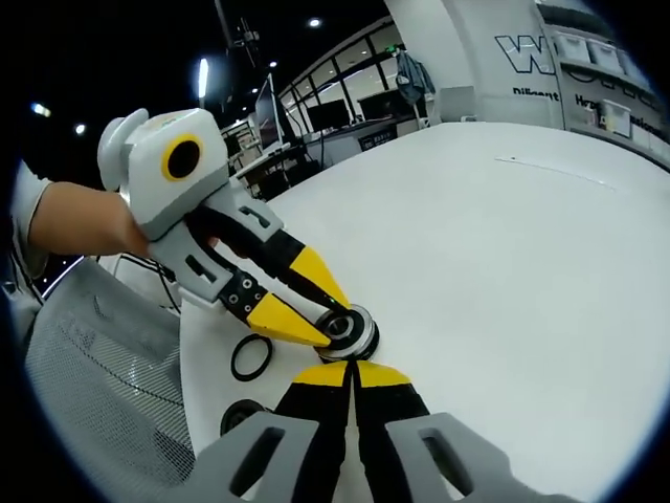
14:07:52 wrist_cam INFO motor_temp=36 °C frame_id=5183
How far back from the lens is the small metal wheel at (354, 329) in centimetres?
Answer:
Approximately 12.7cm
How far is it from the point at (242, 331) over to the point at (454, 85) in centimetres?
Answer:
Approximately 252.8cm
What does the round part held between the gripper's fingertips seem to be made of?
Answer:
It seems to be made mostly of metal, with some black parts.
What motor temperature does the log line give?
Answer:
The log line gives a motor temperature of 36 °C.
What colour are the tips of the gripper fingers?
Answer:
The tips of the gripper fingers are yellow.
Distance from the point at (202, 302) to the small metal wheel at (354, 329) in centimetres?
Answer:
Approximately 9.2cm
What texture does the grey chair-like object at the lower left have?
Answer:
It has a mesh texture with many tiny holes.
